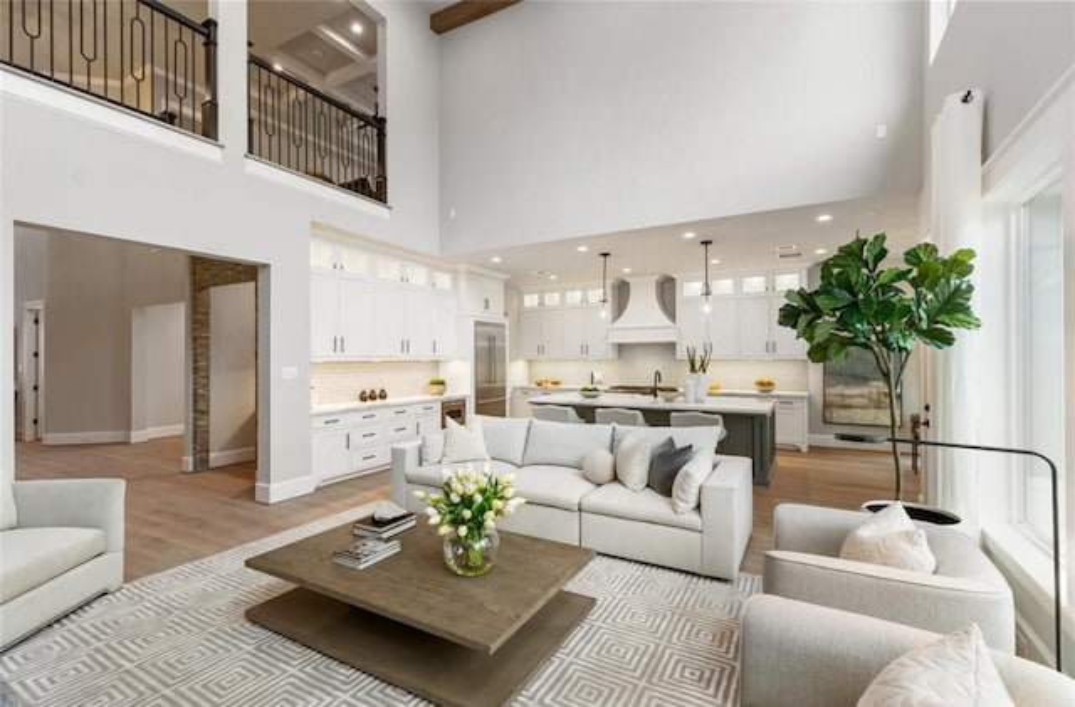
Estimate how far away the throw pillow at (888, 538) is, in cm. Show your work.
Opposite edges: (839, 555), (934, 555)
Actual span ≈ 37.5 cm
Apparent span = 934 - 839 = 95 px
Focal length ≈ 480 px
Distance from the camera = focal length · actual span / apparent span = 480 · 37.5 / 95 = 189.5 cm
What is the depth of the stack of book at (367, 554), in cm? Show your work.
Opposite edges: (343, 565), (397, 539)
Actual span ≈ 31.1 cm
Apparent span = √((397 - 343)² + (565 - 539)²) = 60 px
Distance from the camera = focal length · actual span / apparent span = 480 · 31.1 / 60 = 248.8 cm
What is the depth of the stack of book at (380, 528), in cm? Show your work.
Opposite edges: (352, 531), (416, 524)
Actual span ≈ 37.3 cm
Apparent span = √((416 - 352)² + (531 - 524)²) = 64 px
Distance from the camera = focal length · actual span / apparent span = 480 · 37.3 / 64 = 279.8 cm
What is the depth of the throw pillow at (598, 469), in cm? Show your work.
Opposite edges: (598, 449), (598, 485)
Actual span ≈ 28.9 cm
Apparent span = 485 - 449 = 36 px
Distance from the camera = focal length · actual span / apparent span = 480 · 28.9 / 36 = 385.3 cm
